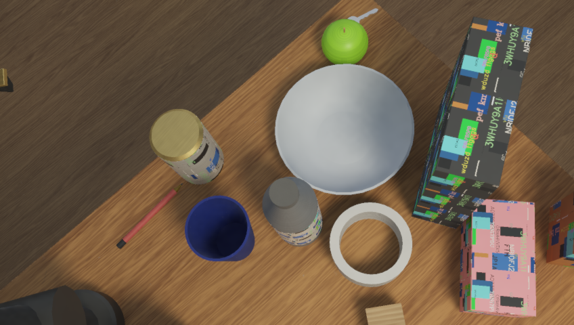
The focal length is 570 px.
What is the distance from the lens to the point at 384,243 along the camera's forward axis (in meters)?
0.736

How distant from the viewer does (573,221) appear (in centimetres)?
63.3

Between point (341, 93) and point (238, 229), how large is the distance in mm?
232

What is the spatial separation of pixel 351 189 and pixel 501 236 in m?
0.184

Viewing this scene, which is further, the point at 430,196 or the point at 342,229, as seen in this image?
the point at 342,229

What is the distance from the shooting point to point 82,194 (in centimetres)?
169.6

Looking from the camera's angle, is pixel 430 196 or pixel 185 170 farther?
pixel 185 170

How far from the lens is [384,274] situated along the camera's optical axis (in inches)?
26.73

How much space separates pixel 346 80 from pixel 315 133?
0.083 metres

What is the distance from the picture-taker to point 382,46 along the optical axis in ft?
2.669

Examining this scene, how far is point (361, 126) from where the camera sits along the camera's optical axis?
30.68 inches

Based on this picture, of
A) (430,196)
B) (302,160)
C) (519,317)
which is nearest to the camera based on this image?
(430,196)

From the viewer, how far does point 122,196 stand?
0.794 meters

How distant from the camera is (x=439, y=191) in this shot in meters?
0.590

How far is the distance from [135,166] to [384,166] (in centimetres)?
111.9

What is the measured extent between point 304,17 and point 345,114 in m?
1.063

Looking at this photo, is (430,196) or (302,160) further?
(302,160)

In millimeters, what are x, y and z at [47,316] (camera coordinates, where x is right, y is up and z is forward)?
(-243, -157, 583)

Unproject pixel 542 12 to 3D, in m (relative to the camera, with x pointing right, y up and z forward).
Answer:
(0.755, 0.443, 1.694)

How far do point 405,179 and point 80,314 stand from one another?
43.1 cm

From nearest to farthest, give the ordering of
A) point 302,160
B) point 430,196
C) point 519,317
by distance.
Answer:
point 430,196
point 519,317
point 302,160

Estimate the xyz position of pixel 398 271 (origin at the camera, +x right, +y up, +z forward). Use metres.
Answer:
(0.132, -0.128, 0.678)

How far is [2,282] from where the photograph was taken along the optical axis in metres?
1.649
